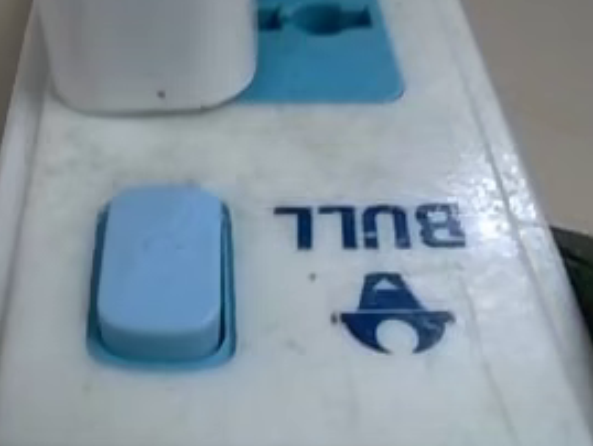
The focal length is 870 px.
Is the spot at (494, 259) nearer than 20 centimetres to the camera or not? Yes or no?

yes

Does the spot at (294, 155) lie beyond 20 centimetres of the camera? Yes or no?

no

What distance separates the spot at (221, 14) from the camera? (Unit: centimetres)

Estimated at 8.9 centimetres.

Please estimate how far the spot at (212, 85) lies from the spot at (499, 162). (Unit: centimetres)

Looks like 3.2 centimetres.

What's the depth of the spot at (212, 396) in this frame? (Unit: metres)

The spot at (212, 396) sits about 0.075 metres away.

